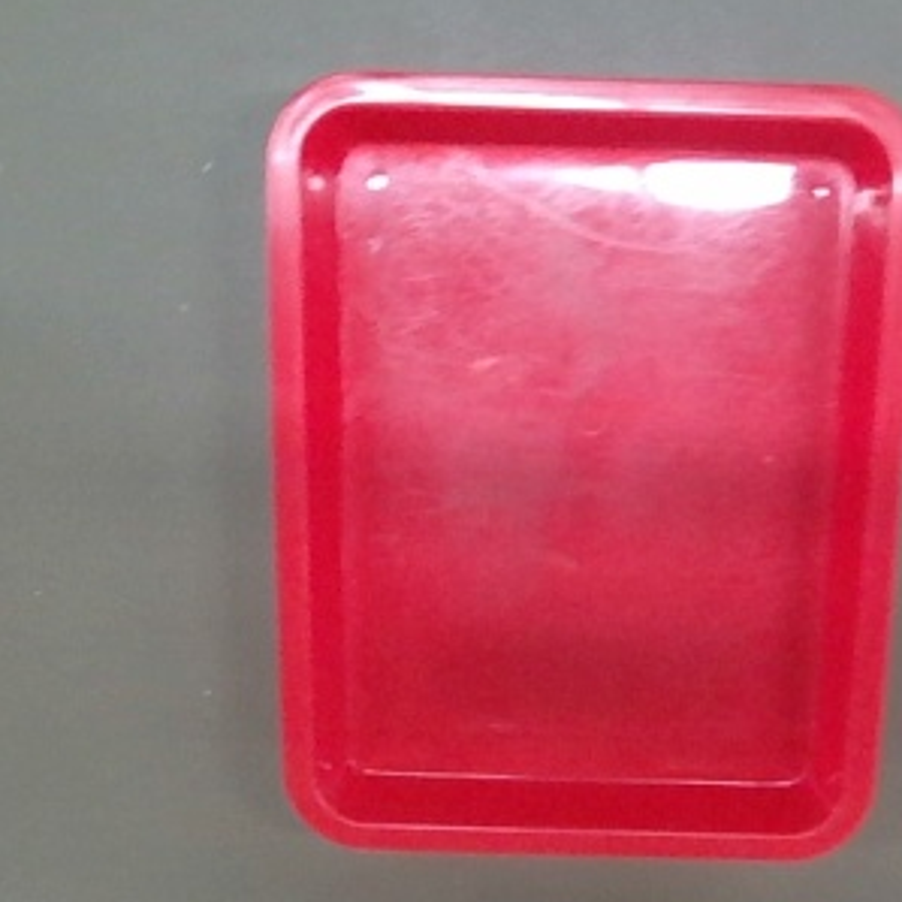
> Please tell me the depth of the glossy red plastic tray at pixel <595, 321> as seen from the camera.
50.4 cm
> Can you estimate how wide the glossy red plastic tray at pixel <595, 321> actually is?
26.3 cm
